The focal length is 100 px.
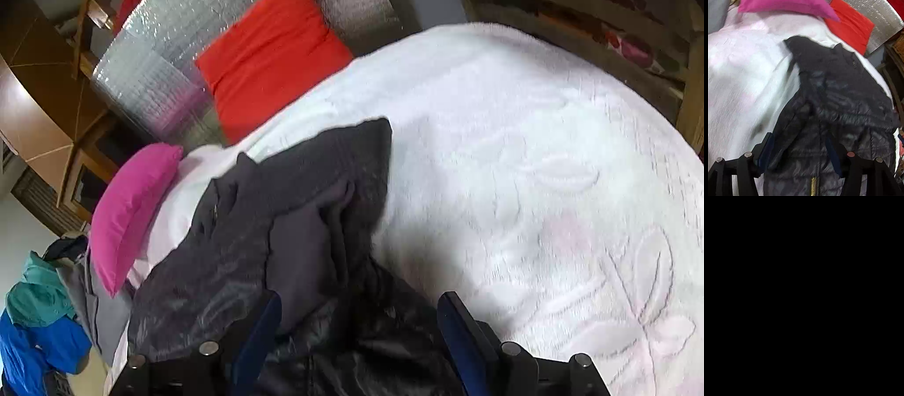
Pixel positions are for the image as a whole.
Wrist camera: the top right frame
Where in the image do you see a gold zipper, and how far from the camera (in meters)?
(812, 192), 0.111 meters

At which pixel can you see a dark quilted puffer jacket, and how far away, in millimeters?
(841, 96), 186 millimeters

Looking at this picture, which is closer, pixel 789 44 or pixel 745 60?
pixel 745 60

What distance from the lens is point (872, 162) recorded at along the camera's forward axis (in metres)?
0.061

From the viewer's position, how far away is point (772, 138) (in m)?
0.097

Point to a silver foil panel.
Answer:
(874, 7)

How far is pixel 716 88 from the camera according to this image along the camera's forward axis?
0.419 ft

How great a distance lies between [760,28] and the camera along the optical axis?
0.932ft

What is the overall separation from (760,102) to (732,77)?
0.075m

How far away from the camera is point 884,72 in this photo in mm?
903

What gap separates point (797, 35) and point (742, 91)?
0.302 meters

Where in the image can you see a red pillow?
[851, 24]

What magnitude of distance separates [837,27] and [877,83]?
0.414 m

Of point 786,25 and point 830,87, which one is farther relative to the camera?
point 786,25

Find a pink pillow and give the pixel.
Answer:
(785,2)

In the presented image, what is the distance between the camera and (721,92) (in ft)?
0.429

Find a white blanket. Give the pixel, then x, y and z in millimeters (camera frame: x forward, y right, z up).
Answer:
(722, 86), at (135, -142, 24)

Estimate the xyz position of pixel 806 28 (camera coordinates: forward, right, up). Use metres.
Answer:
(0.344, 0.007, 0.275)

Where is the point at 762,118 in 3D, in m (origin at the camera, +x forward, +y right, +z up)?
(0.149, -0.068, -0.030)

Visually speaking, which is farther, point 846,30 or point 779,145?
point 846,30

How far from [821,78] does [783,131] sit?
0.359 feet

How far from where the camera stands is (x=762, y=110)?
6.03 inches

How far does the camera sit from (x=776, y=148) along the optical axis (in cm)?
12.5
